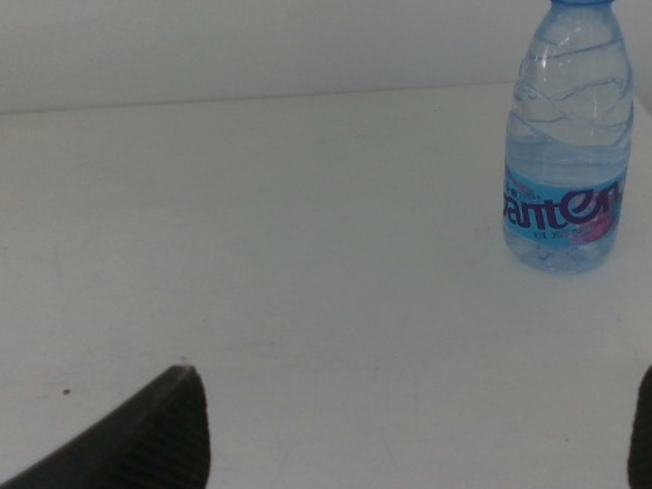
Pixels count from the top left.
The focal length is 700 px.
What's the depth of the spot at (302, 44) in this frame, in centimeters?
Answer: 61.4 cm
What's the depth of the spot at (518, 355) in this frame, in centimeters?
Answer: 35.0 cm
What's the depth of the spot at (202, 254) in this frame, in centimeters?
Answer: 44.8 cm
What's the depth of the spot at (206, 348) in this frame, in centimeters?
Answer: 37.6 cm
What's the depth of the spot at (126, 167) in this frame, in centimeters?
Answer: 55.2 cm
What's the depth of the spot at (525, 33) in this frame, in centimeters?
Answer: 60.0 cm
